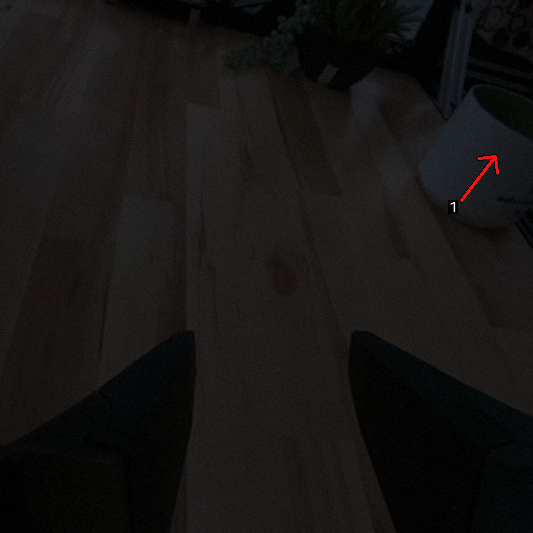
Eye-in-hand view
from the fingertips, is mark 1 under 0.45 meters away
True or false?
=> true
